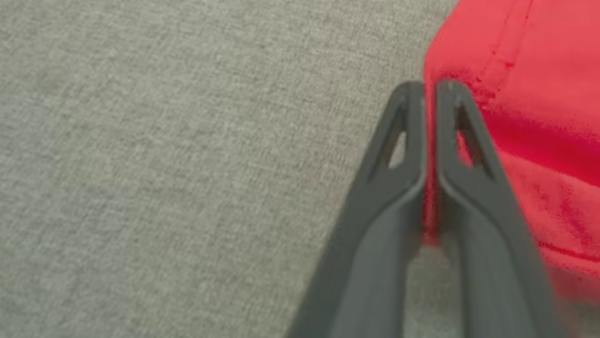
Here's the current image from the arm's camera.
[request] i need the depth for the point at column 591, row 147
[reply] 14.1 cm
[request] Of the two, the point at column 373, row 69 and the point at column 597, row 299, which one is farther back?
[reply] the point at column 373, row 69
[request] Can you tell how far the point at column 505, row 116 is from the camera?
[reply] 14.6 cm
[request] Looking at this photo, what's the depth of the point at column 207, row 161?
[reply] 16.2 cm
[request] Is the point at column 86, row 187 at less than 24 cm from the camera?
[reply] yep
